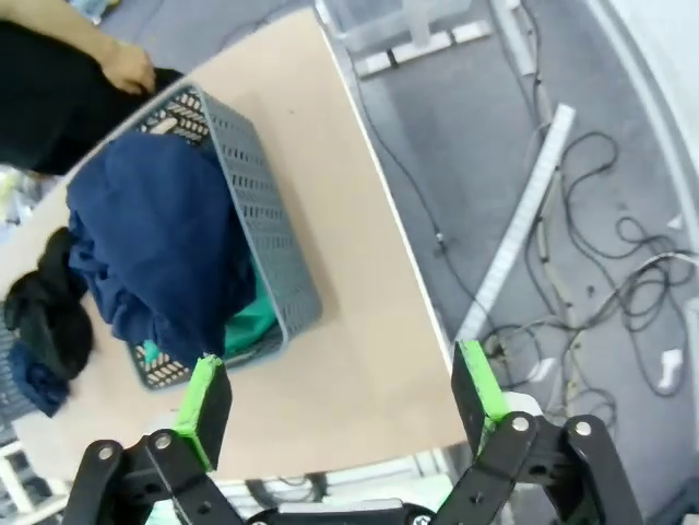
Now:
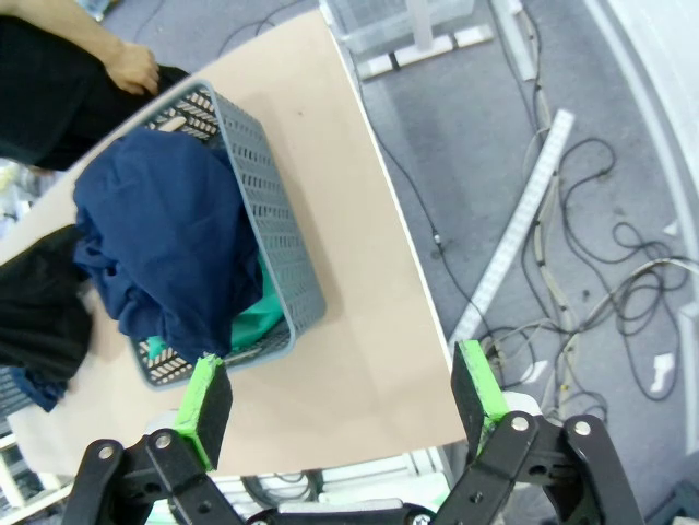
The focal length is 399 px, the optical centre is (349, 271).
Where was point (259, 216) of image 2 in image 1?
[250, 217]
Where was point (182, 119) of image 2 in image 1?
[173, 121]
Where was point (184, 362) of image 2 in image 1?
[181, 366]
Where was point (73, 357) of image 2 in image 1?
[73, 362]
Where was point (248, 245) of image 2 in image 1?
[240, 246]
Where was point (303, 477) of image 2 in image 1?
[306, 480]
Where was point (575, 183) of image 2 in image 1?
[577, 178]
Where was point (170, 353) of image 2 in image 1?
[167, 357]
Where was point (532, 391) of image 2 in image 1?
[537, 389]
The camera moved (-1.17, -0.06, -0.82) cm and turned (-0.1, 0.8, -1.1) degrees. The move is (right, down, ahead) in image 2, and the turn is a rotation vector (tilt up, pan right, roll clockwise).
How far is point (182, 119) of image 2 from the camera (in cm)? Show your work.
Same point in image 1: (173, 121)
Lens distortion: too large to triangulate
Depth ≈ 43.3 cm
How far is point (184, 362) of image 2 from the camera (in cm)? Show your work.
Same point in image 1: (181, 366)
Lens distortion: too large to triangulate
Depth ≈ 47.1 cm
